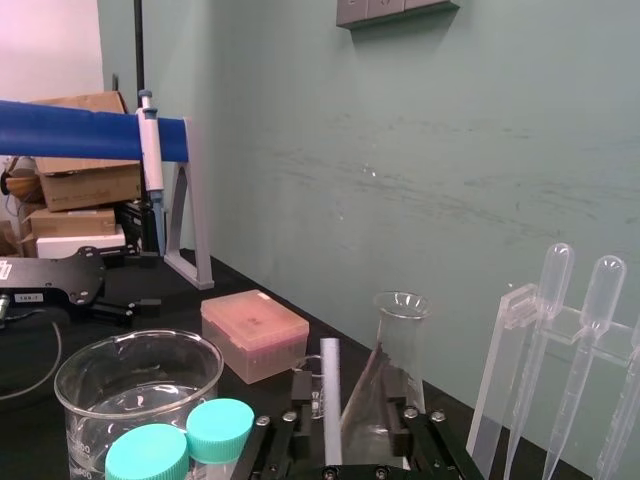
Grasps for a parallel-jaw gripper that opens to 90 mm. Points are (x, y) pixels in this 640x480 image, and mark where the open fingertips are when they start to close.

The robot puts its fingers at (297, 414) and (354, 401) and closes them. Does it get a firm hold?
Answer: Yes

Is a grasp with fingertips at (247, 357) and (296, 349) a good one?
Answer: No

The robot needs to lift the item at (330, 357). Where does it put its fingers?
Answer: [[295, 406], [358, 410]]

